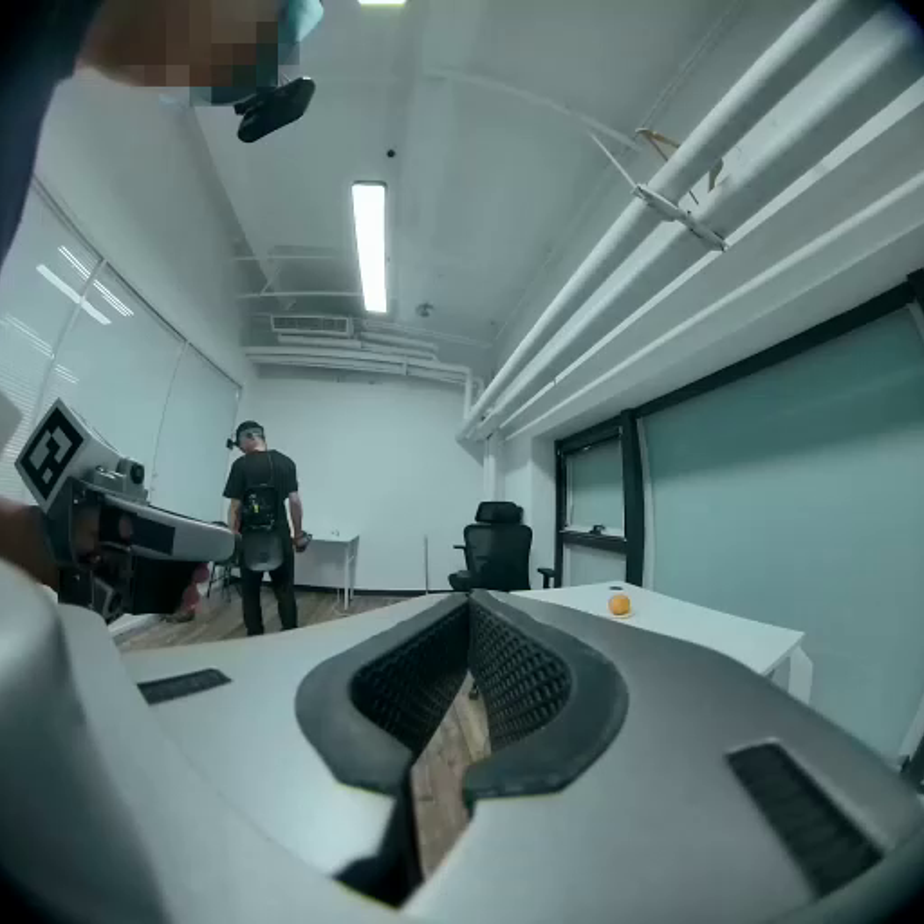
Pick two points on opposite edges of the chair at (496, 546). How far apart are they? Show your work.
True size ≈ 53.6 cm
Edge pixels: (459, 546), (529, 546)
Size in pixels = 529 - 459 = 70 px
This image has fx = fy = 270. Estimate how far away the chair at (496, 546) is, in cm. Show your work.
Depth = focal length · true size / size in pixels = 270 · 53.6 / 70 = 206.7 cm
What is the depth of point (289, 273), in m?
2.261
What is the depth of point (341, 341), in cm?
276.7
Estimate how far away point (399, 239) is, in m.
2.017
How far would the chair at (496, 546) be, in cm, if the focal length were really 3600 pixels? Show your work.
Depth = focal length · true size / size in pixels = 3600 · 53.6 / 70 = 2756.6 cm
